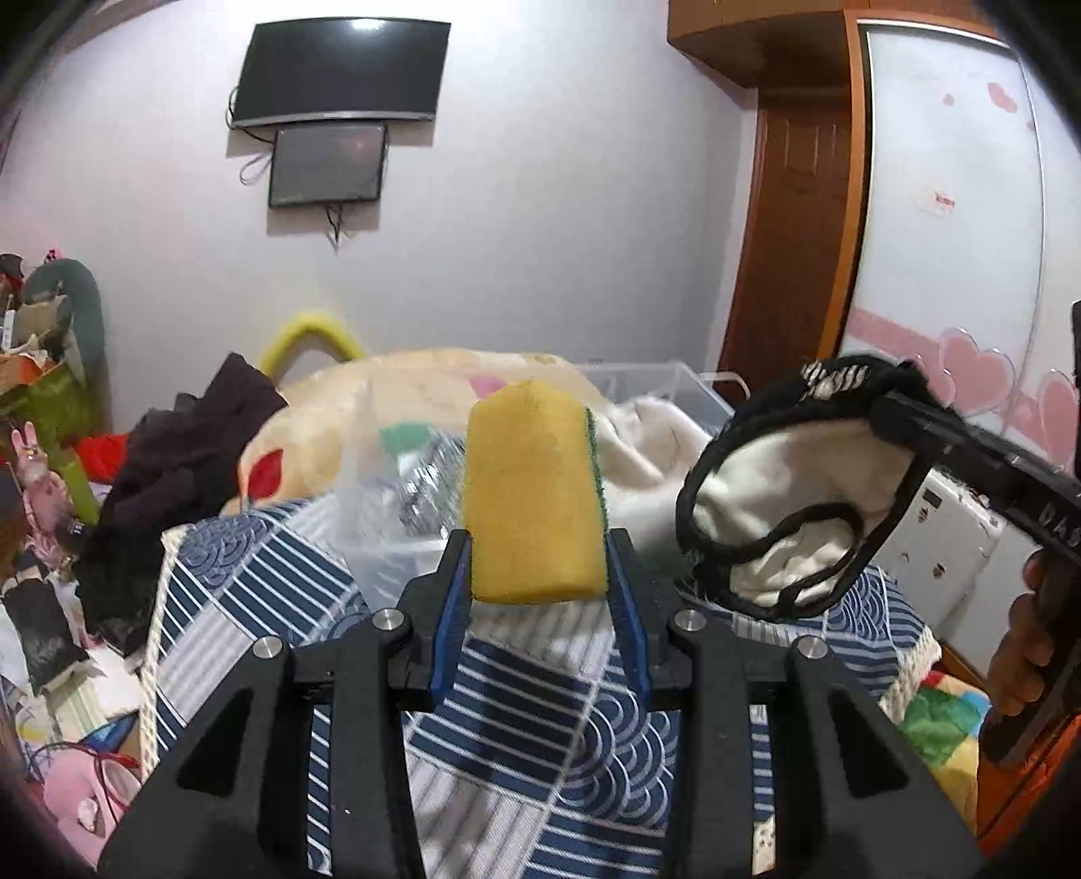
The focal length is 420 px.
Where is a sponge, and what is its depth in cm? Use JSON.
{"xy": [534, 517], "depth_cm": 10.7}
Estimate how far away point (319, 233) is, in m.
1.16
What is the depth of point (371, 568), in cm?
16.6
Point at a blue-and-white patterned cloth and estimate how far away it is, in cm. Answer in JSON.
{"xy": [538, 773], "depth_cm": 14.3}
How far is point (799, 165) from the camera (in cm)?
147.1
